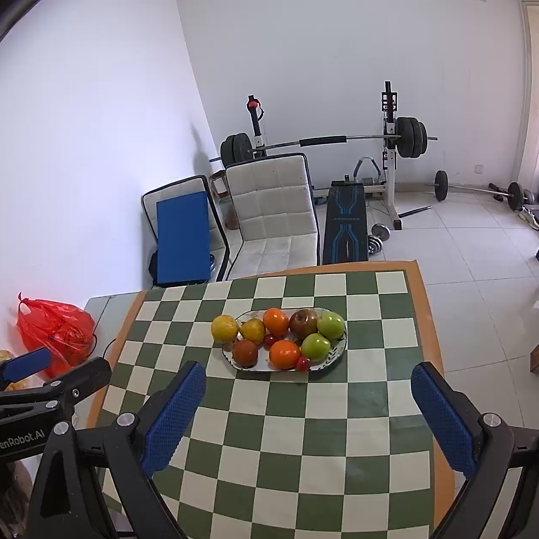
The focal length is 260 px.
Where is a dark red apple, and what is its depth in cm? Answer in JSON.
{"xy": [303, 323], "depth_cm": 53.5}
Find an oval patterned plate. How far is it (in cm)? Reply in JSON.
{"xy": [339, 348], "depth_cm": 53.0}
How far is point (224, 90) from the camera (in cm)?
163.0
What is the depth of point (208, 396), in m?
0.512
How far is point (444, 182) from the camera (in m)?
1.965
